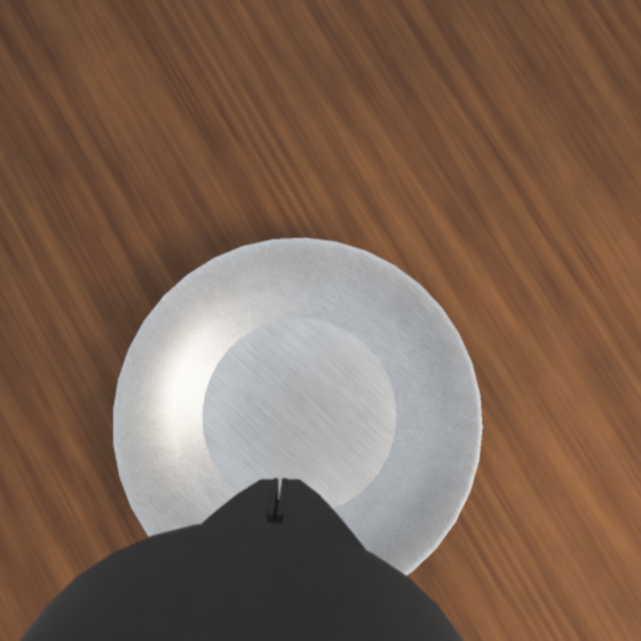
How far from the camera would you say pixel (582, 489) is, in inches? 10.5 inches
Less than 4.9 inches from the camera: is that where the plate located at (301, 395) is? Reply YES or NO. NO
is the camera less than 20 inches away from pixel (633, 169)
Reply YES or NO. YES
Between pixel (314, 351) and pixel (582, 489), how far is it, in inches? 6.5 inches
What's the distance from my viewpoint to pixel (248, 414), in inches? 10.6 inches
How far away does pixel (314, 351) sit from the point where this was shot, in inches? 10.6 inches
